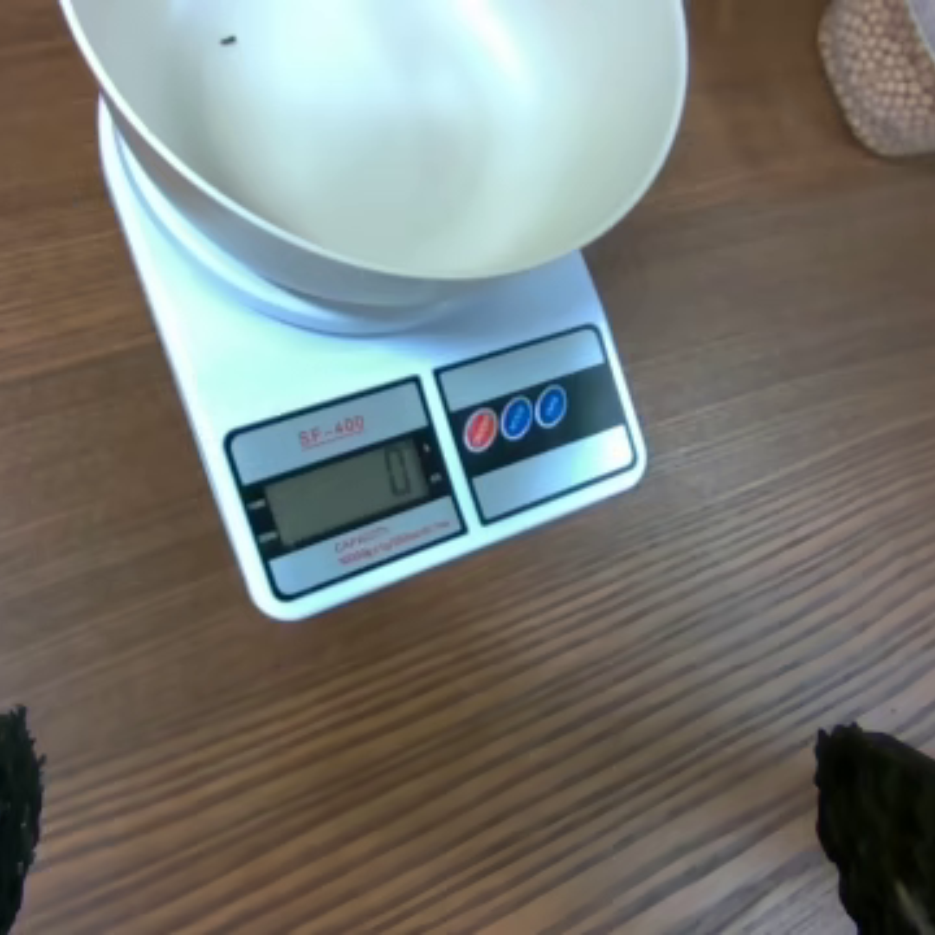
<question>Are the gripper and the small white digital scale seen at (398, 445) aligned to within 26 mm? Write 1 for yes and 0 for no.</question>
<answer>0</answer>
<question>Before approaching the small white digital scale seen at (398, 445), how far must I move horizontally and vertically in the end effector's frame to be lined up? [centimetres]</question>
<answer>left by 1.6 cm; down by 4.2 cm</answer>
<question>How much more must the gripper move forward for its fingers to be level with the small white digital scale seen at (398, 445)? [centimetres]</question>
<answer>18.1 cm</answer>
